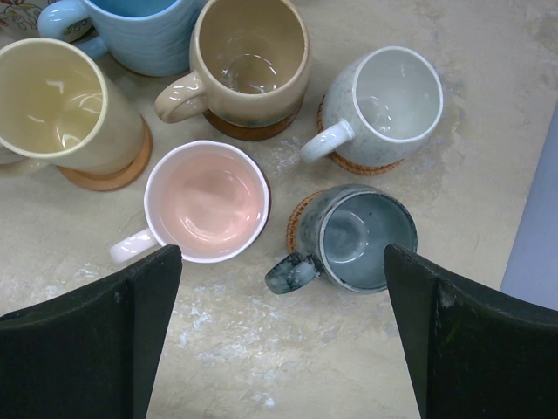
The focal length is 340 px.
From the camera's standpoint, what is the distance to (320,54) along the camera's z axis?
0.358 m

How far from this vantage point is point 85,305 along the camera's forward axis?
83 millimetres

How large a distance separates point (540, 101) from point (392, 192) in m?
0.213

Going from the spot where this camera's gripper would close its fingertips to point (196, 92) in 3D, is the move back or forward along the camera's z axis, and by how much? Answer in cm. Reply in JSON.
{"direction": "forward", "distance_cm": 10.8}

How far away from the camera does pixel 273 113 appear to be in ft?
0.902

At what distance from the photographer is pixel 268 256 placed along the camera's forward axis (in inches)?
13.68

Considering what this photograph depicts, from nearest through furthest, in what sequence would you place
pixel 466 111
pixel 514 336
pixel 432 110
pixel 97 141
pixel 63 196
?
1. pixel 514 336
2. pixel 97 141
3. pixel 432 110
4. pixel 63 196
5. pixel 466 111

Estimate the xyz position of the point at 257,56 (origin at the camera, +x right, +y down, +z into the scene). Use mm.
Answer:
(-26, -148, 320)

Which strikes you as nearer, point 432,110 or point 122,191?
point 432,110

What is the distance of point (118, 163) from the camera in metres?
0.300

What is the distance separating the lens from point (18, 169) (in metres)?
0.273

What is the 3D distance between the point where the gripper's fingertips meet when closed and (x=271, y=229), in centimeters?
19.9

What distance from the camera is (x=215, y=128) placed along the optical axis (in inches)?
13.44

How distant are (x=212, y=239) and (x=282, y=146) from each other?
117mm

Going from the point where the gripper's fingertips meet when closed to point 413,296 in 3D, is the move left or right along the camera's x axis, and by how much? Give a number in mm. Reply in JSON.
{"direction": "right", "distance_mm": 45}

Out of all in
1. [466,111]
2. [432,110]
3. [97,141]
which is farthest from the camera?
[466,111]

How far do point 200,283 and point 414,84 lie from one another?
27.0 centimetres

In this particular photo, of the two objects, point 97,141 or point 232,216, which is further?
point 232,216

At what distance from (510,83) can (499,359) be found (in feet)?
1.389

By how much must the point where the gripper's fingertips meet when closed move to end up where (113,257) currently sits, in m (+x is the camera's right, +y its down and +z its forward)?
(-0.124, 0.015, 0.099)

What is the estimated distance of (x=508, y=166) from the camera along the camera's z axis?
0.386m

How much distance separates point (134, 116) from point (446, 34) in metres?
0.342

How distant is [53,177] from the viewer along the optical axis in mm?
320

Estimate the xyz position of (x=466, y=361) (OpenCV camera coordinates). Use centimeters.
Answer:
(4.5, 3.6, 8.3)

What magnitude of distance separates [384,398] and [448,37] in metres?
0.401

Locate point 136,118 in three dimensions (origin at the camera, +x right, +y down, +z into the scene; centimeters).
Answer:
(-13.0, -8.4, 29.9)

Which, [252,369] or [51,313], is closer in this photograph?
[51,313]
